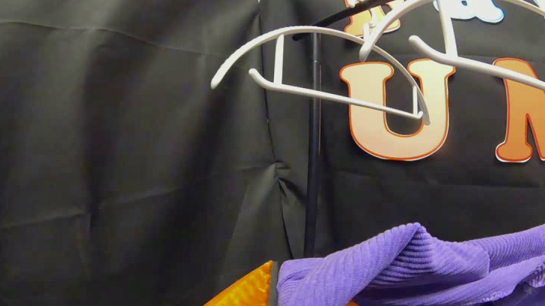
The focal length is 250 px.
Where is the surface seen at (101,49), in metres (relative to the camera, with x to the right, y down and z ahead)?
(-0.340, -0.228, 0.342)

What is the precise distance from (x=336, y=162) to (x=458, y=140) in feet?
1.127

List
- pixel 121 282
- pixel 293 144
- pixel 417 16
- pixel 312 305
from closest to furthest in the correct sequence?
1. pixel 312 305
2. pixel 121 282
3. pixel 417 16
4. pixel 293 144

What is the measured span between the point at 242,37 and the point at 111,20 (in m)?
0.474

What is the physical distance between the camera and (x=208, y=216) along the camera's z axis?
0.588 meters

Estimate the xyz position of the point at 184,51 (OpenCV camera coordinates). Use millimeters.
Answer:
(-227, -294, 538)

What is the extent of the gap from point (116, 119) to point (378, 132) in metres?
0.601

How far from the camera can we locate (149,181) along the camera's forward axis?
45.6cm

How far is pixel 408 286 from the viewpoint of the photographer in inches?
3.98

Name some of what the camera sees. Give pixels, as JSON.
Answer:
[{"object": "purple ribbed garment", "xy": [481, 262]}]

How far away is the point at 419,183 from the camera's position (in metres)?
0.512

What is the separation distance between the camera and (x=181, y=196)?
0.525 metres

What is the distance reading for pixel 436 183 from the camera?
0.481 meters

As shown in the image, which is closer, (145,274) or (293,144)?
(145,274)

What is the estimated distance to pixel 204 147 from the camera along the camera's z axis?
1.959 feet

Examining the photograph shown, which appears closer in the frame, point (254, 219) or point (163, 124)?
point (163, 124)

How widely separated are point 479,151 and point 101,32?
2.867ft

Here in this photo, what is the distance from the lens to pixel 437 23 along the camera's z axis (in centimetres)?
46.4
